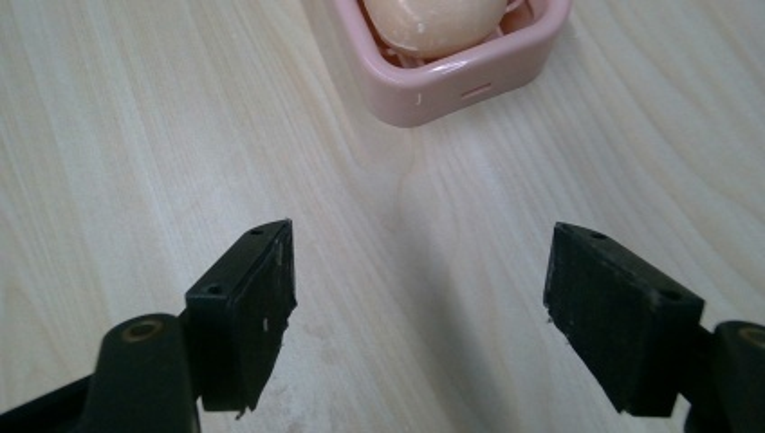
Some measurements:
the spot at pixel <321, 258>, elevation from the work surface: 0 inches
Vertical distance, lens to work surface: 7 inches
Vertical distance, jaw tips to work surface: 2 inches
